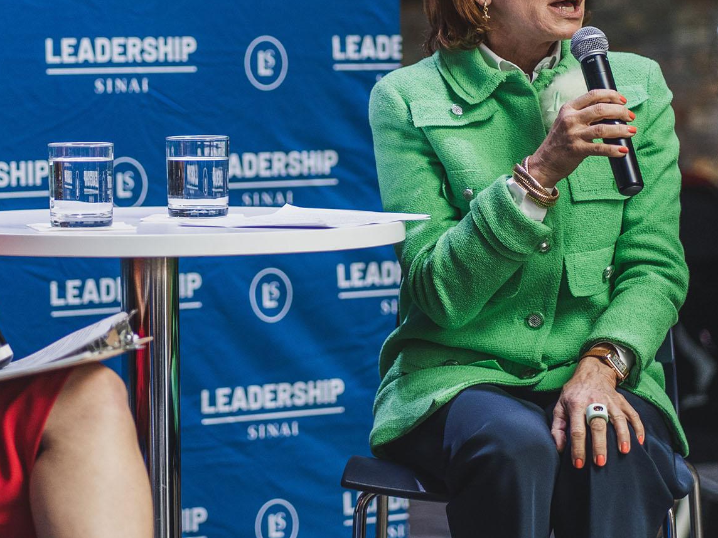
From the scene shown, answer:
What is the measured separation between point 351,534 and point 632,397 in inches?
86.4

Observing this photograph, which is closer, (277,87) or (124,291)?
(124,291)

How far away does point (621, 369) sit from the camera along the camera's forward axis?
452cm

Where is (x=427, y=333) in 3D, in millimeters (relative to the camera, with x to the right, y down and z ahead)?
(99, 92, 4711)

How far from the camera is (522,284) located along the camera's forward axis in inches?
183

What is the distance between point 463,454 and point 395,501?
2473mm

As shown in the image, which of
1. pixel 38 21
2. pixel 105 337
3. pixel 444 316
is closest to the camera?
pixel 105 337

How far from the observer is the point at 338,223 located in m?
4.24

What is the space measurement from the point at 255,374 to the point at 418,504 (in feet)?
11.6

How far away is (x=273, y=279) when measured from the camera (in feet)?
21.2

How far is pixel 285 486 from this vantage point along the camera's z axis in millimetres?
6495

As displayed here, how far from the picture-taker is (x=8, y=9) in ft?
19.9

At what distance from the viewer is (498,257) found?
436cm

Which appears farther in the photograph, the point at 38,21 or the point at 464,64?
the point at 38,21

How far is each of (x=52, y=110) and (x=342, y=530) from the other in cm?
110

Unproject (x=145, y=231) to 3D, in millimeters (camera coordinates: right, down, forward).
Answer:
(-265, -46, 4060)

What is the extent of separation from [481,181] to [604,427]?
0.58 m

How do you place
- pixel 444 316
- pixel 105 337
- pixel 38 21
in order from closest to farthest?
pixel 105 337 < pixel 444 316 < pixel 38 21

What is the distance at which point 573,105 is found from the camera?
416cm

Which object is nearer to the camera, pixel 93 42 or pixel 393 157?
pixel 393 157

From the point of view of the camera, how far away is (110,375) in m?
3.95

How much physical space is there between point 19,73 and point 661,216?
5.62ft

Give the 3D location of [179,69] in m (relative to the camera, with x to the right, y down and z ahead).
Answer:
(-0.35, -0.38, 6.30)
